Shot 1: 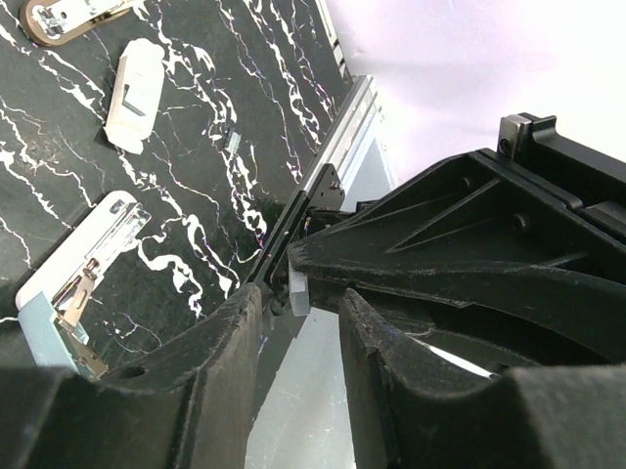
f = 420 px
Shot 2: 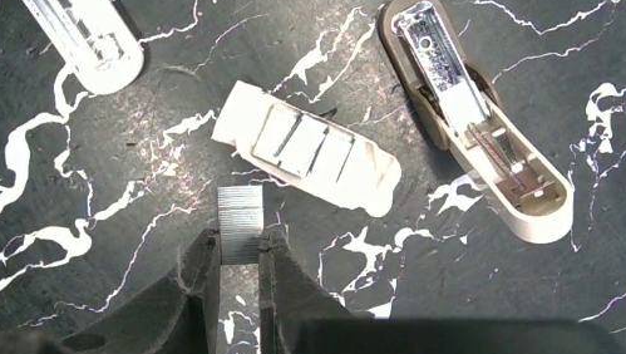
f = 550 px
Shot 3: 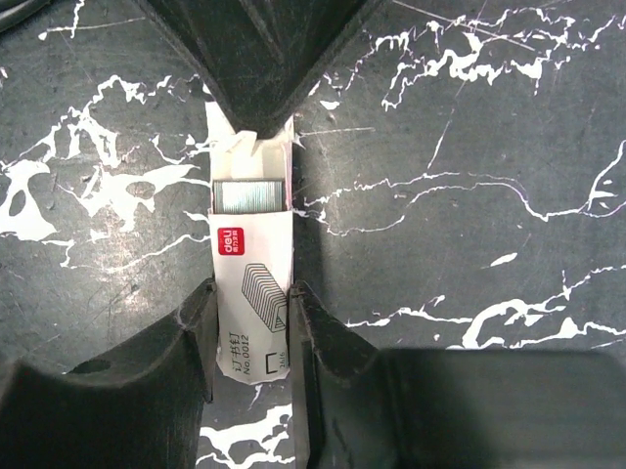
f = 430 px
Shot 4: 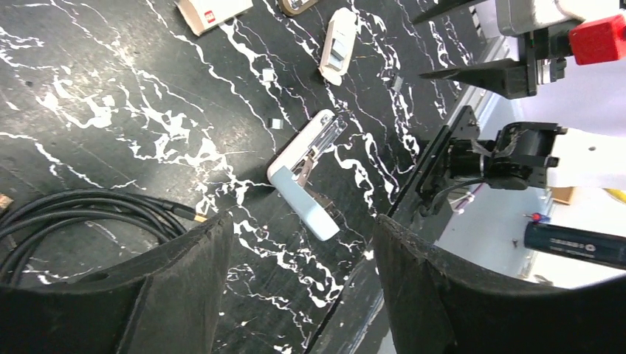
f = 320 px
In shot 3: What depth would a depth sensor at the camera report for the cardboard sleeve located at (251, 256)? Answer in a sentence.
The depth is 127 millimetres.
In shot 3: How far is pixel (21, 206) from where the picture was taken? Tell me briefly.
Close to 137 millimetres.
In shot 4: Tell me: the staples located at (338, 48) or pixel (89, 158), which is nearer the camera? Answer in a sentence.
Pixel (89, 158) sits closer.
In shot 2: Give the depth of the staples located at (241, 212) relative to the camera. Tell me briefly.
140 millimetres.
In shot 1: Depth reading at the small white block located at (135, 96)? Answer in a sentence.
It's roughly 304 millimetres from the lens.
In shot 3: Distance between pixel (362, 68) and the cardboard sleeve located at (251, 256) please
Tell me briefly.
About 74 millimetres, straight-line.
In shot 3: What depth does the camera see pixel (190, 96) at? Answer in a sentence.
Its depth is about 140 millimetres.
